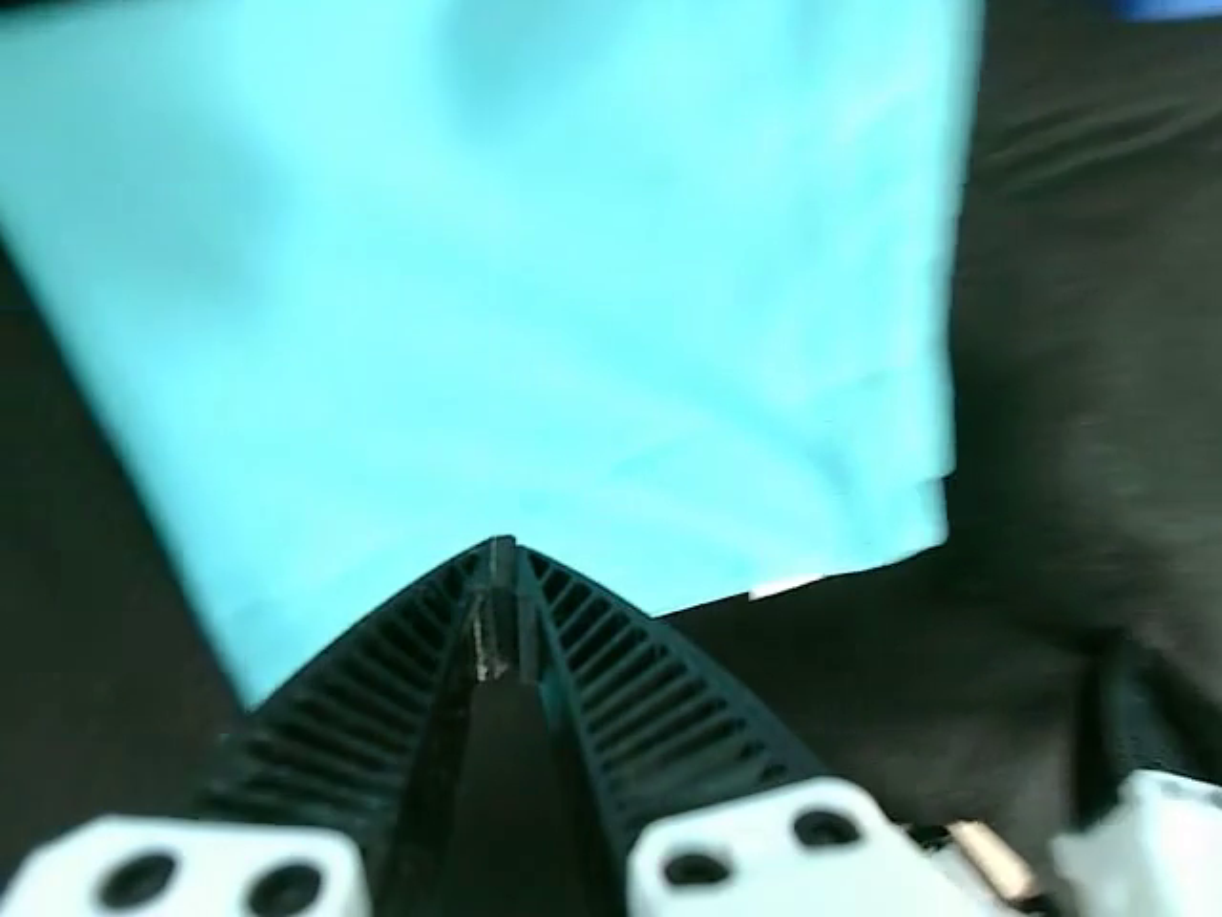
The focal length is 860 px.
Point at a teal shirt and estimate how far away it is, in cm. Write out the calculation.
Location: (573, 289)
Endpoints: (67, 351), (944, 351)
Apparent size = 944 - 67 = 877 px
Real size ≈ 19.7 cm
Depth = focal length × real size / apparent size = 860 × 19.7 / 877 = 19.3 cm
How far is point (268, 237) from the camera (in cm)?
18.6
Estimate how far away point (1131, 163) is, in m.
0.18
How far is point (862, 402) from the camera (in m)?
0.20
